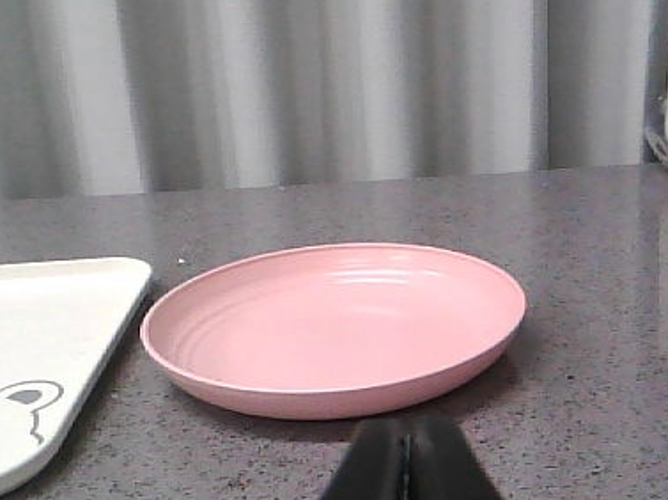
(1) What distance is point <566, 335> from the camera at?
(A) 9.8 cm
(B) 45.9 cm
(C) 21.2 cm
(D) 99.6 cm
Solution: (B) 45.9 cm
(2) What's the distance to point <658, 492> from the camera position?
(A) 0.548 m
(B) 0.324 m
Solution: (B) 0.324 m
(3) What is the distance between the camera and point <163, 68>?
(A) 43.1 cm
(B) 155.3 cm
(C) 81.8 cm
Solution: (C) 81.8 cm
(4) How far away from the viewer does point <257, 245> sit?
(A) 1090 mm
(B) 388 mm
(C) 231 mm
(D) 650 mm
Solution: (D) 650 mm
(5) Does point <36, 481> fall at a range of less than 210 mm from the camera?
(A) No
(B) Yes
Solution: (A) No
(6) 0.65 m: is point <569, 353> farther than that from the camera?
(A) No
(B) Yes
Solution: (A) No
